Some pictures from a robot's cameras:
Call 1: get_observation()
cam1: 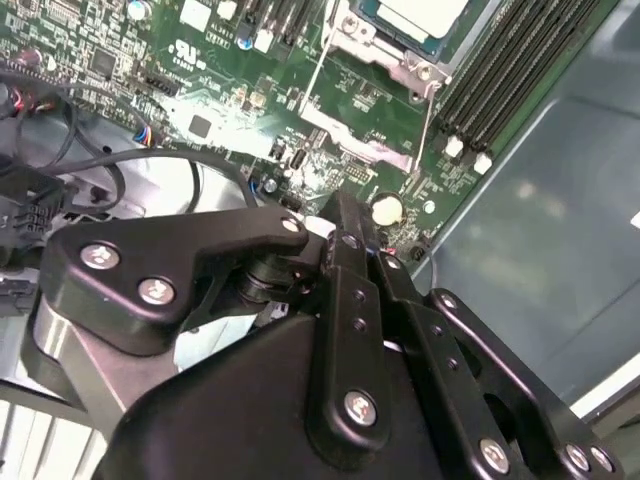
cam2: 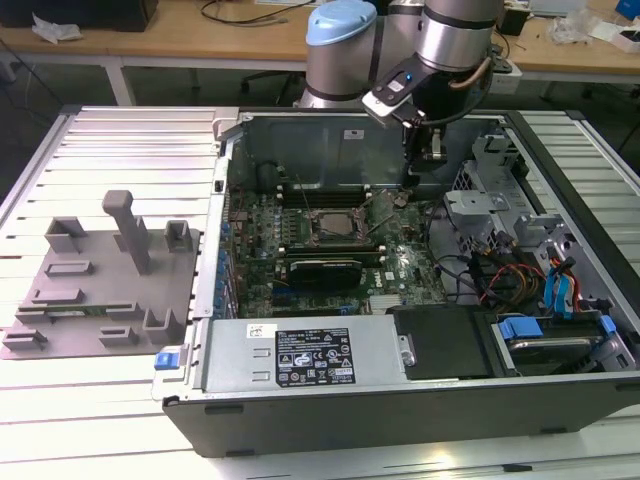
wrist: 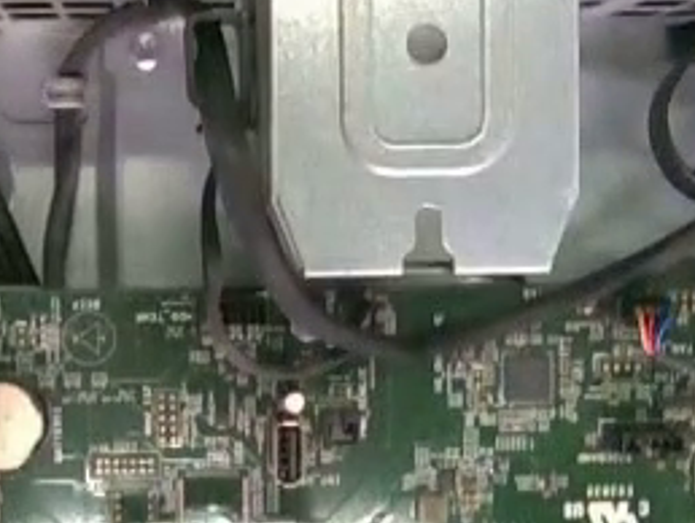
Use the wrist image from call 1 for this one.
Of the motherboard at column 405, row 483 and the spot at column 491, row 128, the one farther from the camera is the motherboard at column 405, row 483.
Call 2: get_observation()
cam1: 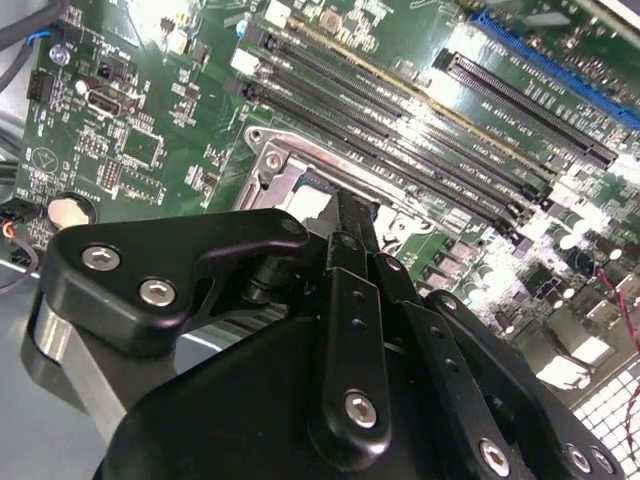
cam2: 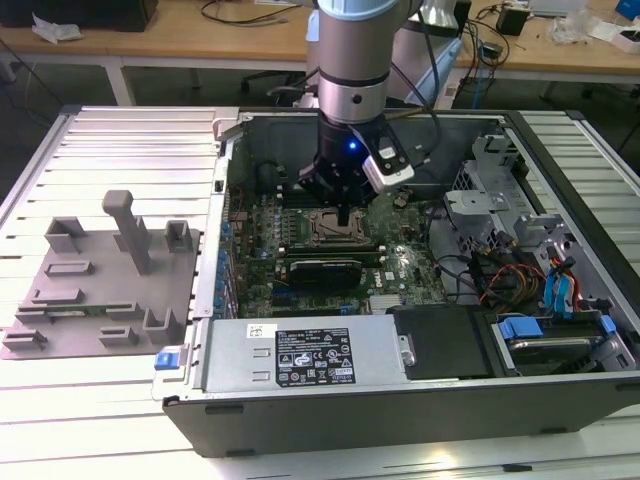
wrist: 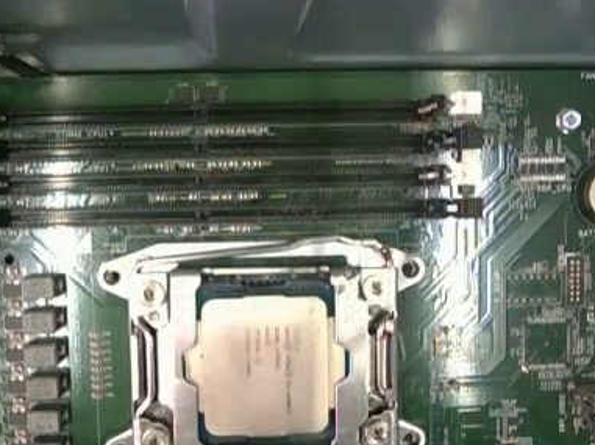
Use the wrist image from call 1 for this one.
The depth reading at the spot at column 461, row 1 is 169 mm.
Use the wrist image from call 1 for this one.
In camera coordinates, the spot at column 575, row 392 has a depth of 266 mm.
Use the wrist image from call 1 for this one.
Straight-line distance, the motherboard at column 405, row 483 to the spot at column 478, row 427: 22 mm.
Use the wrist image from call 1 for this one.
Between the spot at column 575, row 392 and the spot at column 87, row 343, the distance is 117 mm.
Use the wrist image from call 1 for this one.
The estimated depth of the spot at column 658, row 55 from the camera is 279 mm.
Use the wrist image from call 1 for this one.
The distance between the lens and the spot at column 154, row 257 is 260 mm.
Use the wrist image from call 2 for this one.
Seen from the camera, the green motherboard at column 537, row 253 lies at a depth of 208 mm.
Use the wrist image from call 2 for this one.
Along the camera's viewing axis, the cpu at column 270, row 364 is 191 mm out.
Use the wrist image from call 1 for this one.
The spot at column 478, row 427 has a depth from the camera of 262 mm.
